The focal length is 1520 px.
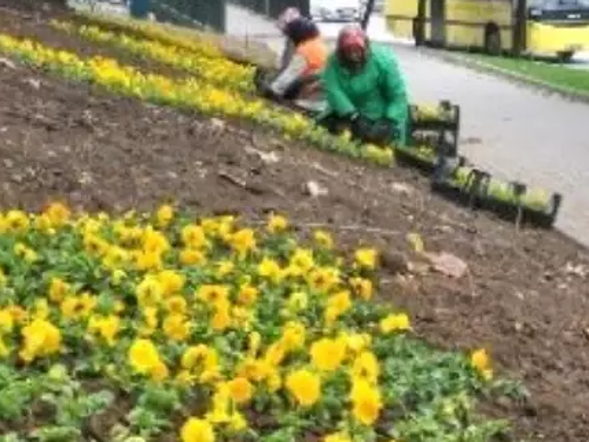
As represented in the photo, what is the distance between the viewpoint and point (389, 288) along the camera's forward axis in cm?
512

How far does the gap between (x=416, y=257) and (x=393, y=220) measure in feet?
2.80

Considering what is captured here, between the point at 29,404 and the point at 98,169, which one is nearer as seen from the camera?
the point at 29,404

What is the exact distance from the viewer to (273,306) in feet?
14.5

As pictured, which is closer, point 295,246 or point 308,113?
point 295,246

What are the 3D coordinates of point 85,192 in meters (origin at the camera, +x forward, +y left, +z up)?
(5.67, 0.76, 0.10)

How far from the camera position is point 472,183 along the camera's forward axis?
8.46m

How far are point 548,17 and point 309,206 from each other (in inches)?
1489

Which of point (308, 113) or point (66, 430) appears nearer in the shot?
point (66, 430)

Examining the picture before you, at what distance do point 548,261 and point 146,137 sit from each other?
1.95 metres

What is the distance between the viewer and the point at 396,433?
3.60m

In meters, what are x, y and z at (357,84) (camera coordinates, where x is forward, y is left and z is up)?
(10.29, -0.43, 0.92)

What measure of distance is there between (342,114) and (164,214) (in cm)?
501

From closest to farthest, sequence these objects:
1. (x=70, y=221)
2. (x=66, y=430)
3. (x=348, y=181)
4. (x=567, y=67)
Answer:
(x=66, y=430)
(x=70, y=221)
(x=348, y=181)
(x=567, y=67)

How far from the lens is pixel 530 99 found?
76.3 ft

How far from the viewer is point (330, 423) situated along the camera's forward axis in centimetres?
363

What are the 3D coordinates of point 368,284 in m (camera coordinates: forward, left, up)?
(4.84, -0.24, -0.20)

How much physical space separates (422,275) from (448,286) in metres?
0.11

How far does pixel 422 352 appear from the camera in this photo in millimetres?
4360

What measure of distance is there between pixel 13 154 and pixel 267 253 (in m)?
1.34

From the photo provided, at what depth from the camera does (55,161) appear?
6015mm

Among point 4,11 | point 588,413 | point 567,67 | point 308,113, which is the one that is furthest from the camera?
point 567,67

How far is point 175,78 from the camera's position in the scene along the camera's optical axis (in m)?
11.3
